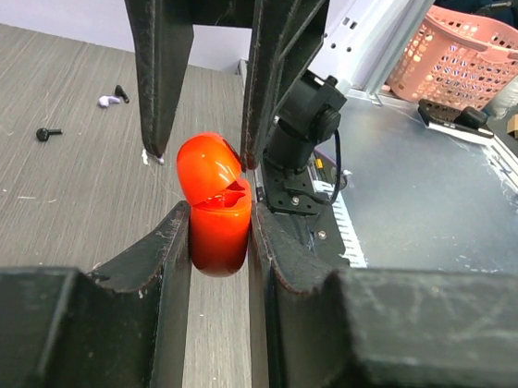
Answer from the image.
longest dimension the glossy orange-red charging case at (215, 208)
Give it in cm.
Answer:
5.0 cm or so.
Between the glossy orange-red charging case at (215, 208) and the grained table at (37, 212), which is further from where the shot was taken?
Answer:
It would be the grained table.
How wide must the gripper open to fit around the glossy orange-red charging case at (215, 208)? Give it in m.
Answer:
About 0.021 m, judging by the image.
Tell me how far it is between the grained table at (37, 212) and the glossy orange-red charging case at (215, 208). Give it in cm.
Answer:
It's about 32.4 cm.
